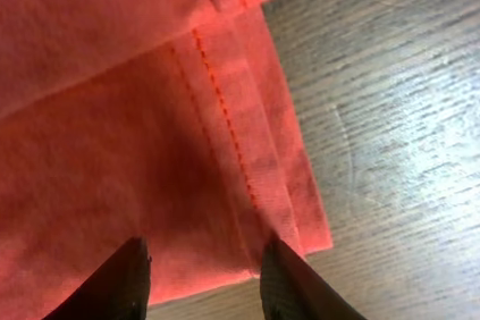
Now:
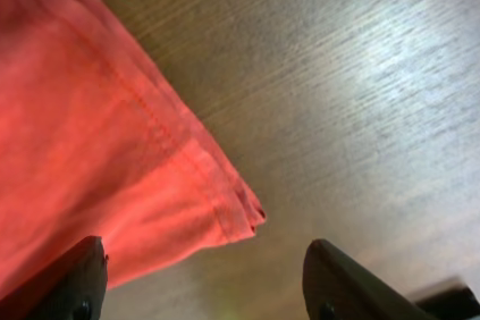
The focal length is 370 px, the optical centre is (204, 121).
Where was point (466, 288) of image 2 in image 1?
out of view
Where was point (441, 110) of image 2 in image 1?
out of view
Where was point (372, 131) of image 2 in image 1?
out of view
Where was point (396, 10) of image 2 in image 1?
out of view
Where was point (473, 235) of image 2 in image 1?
out of view
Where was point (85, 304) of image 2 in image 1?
on the gripper
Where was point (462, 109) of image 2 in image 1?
out of view
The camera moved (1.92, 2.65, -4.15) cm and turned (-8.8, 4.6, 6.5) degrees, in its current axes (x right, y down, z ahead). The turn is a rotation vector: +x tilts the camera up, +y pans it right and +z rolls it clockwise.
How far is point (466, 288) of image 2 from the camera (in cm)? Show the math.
Match in image 1: out of view, so can't triangulate
Depth by eye: about 27.6 cm
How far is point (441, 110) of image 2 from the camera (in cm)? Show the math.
Match in image 1: out of view, so can't triangulate
Depth by eye: about 18.0 cm
